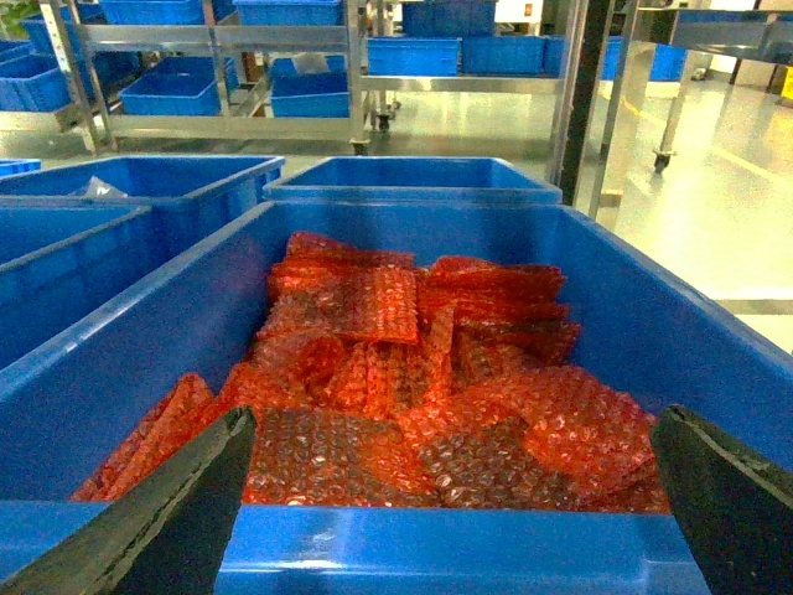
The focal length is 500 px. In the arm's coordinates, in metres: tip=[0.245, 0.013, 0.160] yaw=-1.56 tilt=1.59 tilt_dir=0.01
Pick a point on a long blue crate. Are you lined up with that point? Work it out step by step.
Long blue crate: pixel (745, 372)
Where the gripper would land if it went straight down: (440, 559)
Error right in the image ≈ 0.152 m
Error up in the image ≈ 0.116 m
Image right, in the arm's axes = (cos(yaw), sin(yaw)) = (cos(-1.56), sin(-1.56)) = (0.011, -1.000)
Image up, in the arm's axes = (-sin(yaw), cos(yaw)) = (1.000, 0.011)
Move = error right × image right + error up × image up = 0.152 × (0.011, -1.000) + 0.116 × (1.000, 0.011) = (0.118, -0.151) m
Target = tip + move = (0.245, 0.013) + (0.118, -0.151) = (0.363, -0.138) m
Length of the move = √(0.118² + (-0.151)²) = 0.192 m
Lined up (within 0.02 m)? 0.192 ≥ 0.02, so no
